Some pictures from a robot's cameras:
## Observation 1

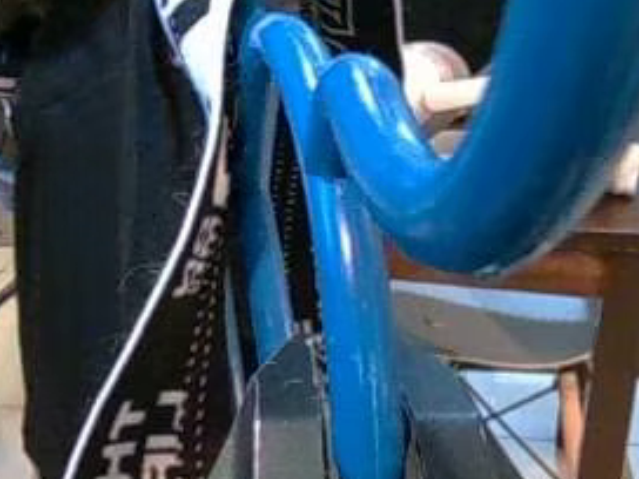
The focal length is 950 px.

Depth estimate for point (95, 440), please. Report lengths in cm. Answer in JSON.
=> {"value_cm": 14.3}
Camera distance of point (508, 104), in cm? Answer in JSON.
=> {"value_cm": 6.0}
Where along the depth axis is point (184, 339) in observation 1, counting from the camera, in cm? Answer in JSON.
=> {"value_cm": 14.1}
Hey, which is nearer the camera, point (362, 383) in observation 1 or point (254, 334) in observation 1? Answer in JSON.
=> {"value": "point (362, 383) in observation 1"}
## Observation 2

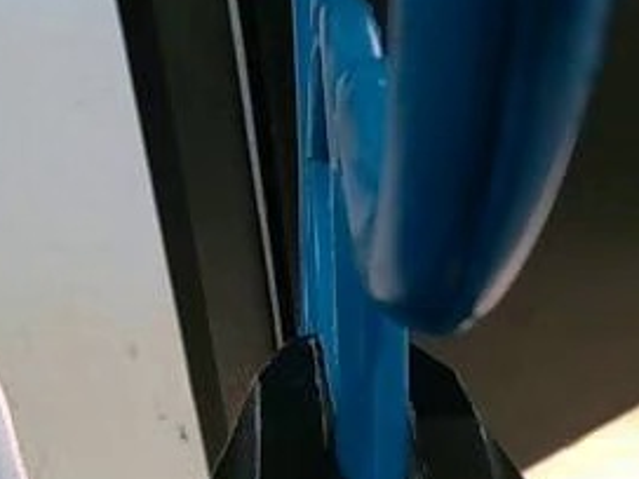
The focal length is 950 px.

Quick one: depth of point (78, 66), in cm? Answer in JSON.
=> {"value_cm": 81.2}
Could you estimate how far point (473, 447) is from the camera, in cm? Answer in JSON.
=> {"value_cm": 7.9}
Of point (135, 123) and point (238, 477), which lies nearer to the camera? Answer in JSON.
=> {"value": "point (238, 477)"}
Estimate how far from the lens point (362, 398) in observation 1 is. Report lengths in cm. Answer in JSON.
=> {"value_cm": 8.0}
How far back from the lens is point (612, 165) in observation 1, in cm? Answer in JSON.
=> {"value_cm": 6.1}
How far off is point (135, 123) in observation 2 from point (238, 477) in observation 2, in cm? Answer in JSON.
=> {"value_cm": 77.2}
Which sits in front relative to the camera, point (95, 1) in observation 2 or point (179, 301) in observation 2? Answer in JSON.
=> {"value": "point (95, 1) in observation 2"}
